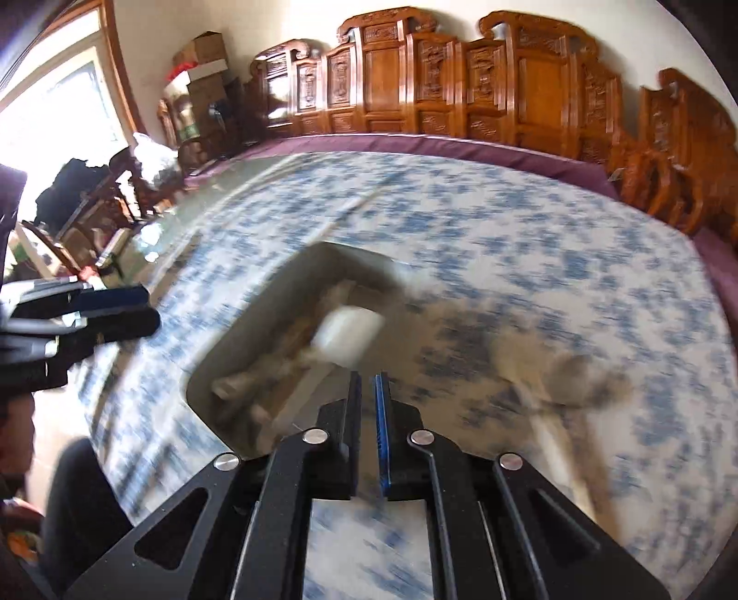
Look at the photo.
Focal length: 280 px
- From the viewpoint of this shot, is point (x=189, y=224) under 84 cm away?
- yes
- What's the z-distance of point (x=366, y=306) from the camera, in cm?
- Somewhere near 29.4 cm.
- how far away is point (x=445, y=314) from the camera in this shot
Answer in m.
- It's roughly 0.276 m from the lens.
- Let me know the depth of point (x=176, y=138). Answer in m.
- Around 1.267 m.
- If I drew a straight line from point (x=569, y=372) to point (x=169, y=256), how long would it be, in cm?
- They're about 64.7 cm apart.
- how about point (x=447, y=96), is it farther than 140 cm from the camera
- no
